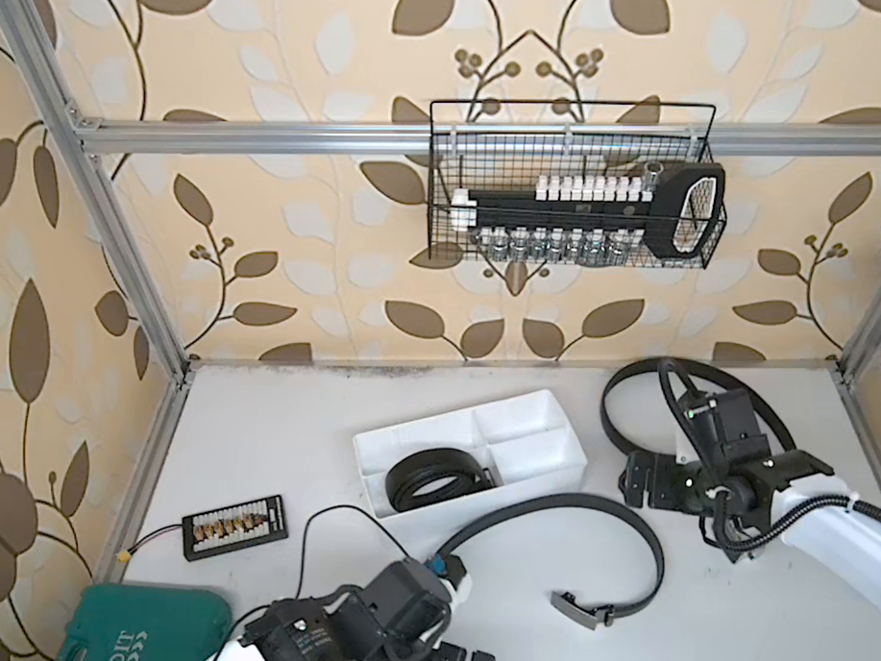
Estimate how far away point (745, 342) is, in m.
1.237
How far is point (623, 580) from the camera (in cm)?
98.5
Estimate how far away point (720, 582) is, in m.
0.968
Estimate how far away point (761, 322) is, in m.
1.195
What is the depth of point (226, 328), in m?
1.209
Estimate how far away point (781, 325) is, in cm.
120.1
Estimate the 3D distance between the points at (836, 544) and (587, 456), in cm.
46.0
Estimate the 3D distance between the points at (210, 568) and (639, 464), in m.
0.604
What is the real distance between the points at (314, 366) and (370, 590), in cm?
72.7
